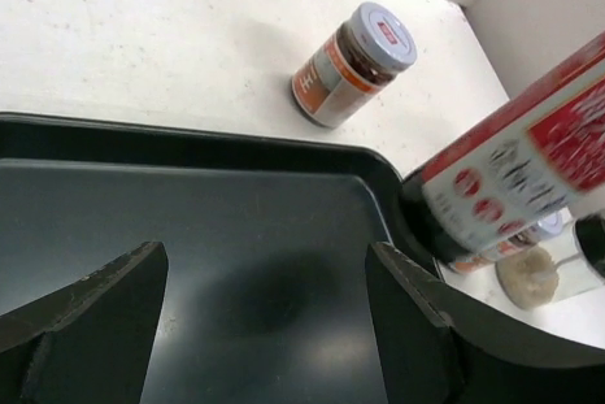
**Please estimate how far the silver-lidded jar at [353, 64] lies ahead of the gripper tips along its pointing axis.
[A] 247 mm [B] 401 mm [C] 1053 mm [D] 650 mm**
[A] 247 mm

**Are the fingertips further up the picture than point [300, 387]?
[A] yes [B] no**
[A] yes

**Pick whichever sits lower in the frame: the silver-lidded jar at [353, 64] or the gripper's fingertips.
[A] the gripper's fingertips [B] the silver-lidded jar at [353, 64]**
[A] the gripper's fingertips

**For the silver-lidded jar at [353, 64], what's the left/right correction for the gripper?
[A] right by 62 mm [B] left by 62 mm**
[A] right by 62 mm

